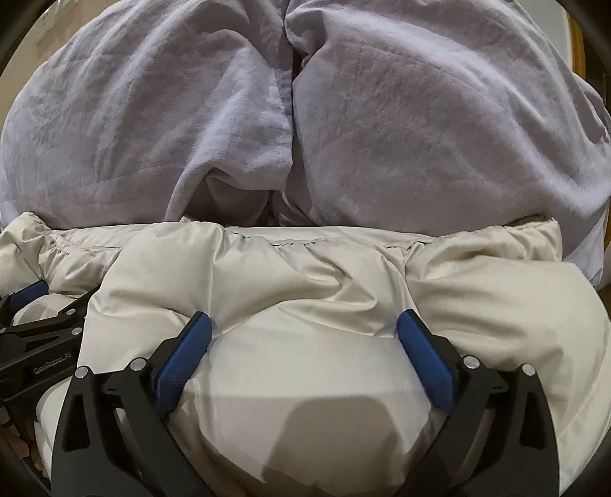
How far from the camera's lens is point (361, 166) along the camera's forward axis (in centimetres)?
19.0

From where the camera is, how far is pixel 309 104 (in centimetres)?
18.1

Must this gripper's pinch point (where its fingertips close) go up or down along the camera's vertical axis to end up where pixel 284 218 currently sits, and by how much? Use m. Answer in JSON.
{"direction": "up", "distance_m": 0.067}

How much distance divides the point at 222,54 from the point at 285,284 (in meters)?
0.199

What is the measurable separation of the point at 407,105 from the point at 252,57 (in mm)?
141

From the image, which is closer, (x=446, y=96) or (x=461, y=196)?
(x=446, y=96)

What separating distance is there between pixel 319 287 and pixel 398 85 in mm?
159

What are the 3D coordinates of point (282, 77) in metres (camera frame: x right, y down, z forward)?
(-0.020, -0.156, 0.173)

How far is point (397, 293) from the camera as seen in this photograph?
0.419ft

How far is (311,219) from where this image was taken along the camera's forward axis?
0.248m

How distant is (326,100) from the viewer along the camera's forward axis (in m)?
0.173

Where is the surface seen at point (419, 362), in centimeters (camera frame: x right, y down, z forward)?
(5.3, 5.2, 9.1)

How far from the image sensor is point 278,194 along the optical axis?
0.724ft

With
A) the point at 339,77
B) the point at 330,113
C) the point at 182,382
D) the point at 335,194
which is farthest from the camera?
the point at 335,194

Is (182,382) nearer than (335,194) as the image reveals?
Yes

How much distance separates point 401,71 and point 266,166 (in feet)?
0.454

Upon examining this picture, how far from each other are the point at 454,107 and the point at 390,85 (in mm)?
53

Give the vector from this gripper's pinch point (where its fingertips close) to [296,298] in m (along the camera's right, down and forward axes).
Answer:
(-0.006, -0.009, 0.000)

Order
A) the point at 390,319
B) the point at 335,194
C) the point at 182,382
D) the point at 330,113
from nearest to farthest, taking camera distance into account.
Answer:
the point at 182,382 → the point at 390,319 → the point at 330,113 → the point at 335,194

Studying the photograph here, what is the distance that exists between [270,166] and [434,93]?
0.487 feet

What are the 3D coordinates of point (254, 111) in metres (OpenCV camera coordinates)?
(-0.044, -0.121, 0.179)

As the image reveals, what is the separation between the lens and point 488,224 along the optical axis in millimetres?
177

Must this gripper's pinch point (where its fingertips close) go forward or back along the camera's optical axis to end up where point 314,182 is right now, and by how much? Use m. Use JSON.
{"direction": "forward", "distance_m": 0.087}

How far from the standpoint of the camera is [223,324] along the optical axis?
12.5 cm

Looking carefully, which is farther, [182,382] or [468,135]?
[468,135]

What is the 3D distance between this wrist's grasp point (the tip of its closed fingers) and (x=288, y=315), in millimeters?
11

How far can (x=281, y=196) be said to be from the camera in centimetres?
22.3
